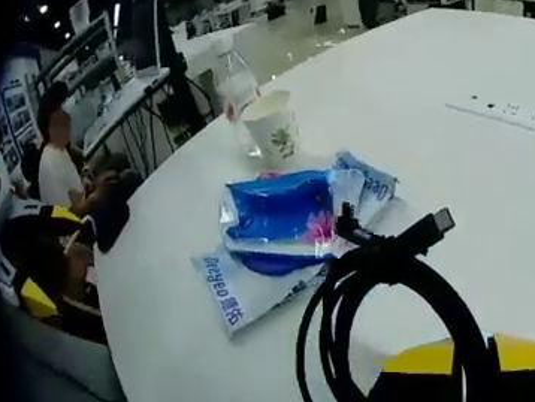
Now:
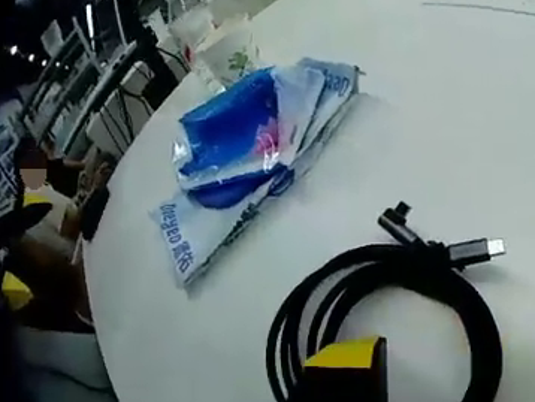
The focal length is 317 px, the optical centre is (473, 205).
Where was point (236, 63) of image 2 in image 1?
[279, 139]
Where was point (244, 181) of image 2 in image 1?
[295, 260]
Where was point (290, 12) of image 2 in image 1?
[321, 81]
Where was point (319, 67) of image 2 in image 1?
[360, 168]
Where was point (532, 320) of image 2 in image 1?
hidden
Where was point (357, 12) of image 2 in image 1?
[387, 102]
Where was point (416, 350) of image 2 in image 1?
out of view
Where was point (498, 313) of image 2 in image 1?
hidden
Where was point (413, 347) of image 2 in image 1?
out of view
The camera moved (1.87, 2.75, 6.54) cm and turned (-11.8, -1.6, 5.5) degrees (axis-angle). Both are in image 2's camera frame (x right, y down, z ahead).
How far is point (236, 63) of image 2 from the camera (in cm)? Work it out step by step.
In image 1: (279, 139)
Lens distortion: too large to triangulate
Depth ≈ 23.4 cm
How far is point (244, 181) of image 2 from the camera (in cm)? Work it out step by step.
In image 1: (295, 260)
Lens distortion: too large to triangulate
Depth ≈ 18.0 cm
